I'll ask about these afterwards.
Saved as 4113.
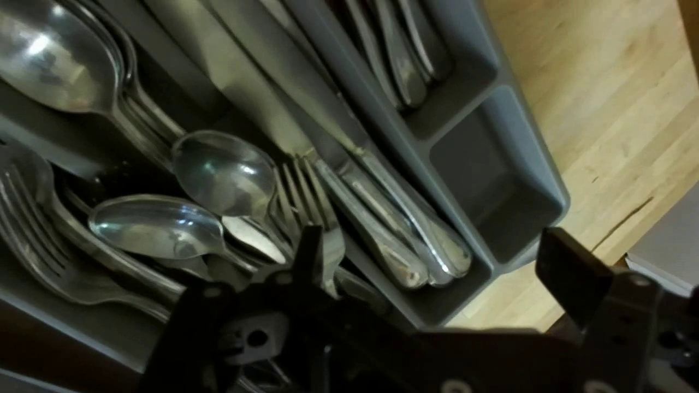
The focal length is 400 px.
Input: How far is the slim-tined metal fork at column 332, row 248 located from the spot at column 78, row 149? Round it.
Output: approx. 13 centimetres
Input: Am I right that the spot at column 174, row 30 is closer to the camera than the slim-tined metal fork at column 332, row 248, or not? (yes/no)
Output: yes
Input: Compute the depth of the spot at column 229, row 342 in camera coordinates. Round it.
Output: approx. 11 centimetres
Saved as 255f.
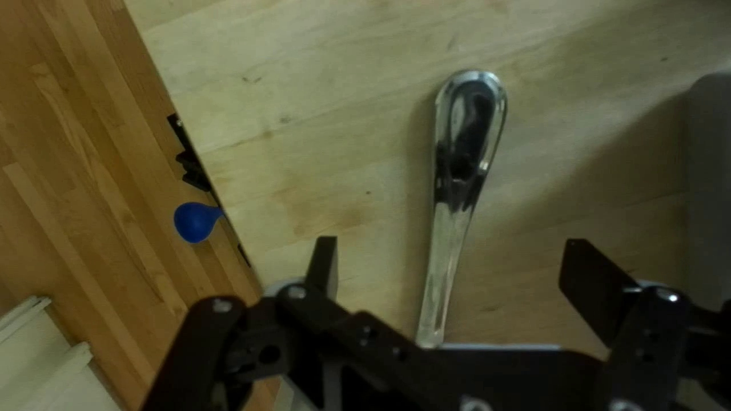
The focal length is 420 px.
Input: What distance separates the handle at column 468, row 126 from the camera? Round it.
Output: approx. 15 centimetres
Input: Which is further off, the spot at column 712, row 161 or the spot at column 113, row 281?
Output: the spot at column 113, row 281
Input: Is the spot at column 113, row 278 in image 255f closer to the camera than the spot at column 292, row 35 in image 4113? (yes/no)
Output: no
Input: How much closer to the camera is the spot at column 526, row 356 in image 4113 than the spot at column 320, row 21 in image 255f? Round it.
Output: 6 centimetres
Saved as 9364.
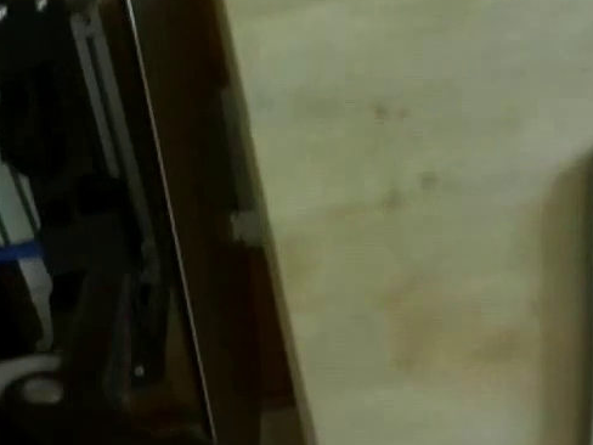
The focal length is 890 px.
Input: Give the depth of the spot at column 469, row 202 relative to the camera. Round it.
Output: approx. 21 centimetres
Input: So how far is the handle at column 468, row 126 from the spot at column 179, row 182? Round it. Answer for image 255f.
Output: approx. 113 centimetres
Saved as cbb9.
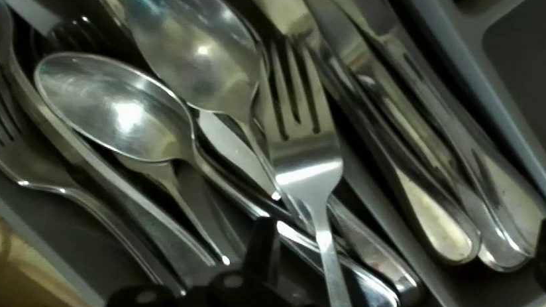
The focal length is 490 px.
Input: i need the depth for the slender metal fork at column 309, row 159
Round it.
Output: approx. 18 centimetres
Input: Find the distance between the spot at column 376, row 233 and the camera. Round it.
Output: approx. 22 centimetres
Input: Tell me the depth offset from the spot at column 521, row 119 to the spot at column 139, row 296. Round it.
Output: approx. -7 centimetres
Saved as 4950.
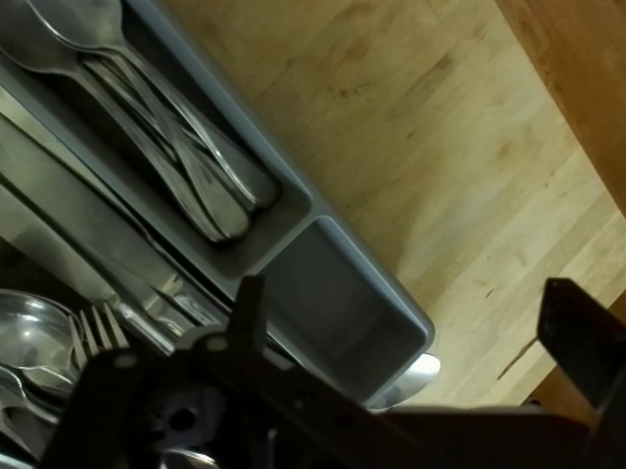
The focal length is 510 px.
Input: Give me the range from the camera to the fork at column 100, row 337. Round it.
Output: approx. 25 centimetres
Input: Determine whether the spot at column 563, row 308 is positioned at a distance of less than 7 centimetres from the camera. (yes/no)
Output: no
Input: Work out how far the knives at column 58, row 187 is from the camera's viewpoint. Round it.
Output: approx. 24 centimetres
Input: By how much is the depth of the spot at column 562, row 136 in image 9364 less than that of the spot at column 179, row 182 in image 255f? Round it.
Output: 92 centimetres
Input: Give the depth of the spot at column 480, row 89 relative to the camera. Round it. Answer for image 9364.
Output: approx. 21 centimetres
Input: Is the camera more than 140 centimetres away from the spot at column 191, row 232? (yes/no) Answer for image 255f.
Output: no
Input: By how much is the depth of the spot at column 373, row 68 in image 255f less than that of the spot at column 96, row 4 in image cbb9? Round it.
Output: 6 centimetres
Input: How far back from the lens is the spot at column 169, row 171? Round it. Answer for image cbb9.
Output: approx. 22 centimetres
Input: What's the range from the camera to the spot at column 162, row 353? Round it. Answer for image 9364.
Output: approx. 90 centimetres
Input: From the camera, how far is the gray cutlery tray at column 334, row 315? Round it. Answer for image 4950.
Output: approx. 33 centimetres
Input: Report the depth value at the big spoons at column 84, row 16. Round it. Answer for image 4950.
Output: approx. 22 centimetres
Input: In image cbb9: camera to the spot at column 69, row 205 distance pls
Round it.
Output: approx. 22 centimetres
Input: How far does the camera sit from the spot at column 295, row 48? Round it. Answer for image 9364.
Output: approx. 20 centimetres
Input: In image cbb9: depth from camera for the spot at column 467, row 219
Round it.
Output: approx. 20 centimetres
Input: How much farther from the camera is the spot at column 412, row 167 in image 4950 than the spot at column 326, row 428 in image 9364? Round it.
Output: 11 centimetres
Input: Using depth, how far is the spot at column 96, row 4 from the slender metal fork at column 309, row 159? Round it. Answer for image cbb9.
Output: approx. 10 centimetres
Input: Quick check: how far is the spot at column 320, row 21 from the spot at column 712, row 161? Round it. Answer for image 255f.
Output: approx. 13 centimetres
